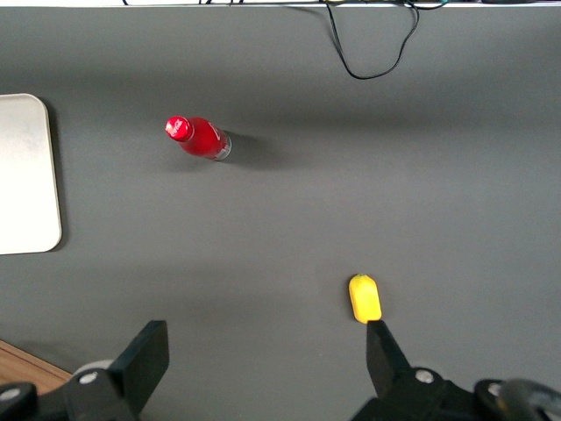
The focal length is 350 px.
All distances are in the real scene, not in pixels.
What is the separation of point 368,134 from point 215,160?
0.27 m

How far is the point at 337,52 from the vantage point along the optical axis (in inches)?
22.88

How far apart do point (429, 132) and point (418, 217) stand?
14.5cm

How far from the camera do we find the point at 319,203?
608 mm

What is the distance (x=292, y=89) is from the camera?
0.59 m

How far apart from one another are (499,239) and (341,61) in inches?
16.23

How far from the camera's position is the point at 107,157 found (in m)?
0.61

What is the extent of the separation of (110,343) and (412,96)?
0.69 meters

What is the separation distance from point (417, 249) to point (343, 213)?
0.482 ft

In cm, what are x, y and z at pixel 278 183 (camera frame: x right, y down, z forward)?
(-1.3, -4.2, 60.5)

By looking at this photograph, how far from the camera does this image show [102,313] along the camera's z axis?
635mm

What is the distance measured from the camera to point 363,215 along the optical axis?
609mm

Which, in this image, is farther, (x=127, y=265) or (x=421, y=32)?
(x=127, y=265)

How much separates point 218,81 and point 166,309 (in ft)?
1.36

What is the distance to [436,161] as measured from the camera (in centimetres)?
59.9

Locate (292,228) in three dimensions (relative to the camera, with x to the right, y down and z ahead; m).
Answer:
(0.011, 0.036, 0.613)

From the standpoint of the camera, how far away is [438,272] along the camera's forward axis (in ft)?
2.03

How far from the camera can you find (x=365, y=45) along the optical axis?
0.58m

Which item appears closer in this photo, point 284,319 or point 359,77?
point 359,77

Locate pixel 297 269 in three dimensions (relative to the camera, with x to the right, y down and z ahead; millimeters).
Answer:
(21, 110, 620)
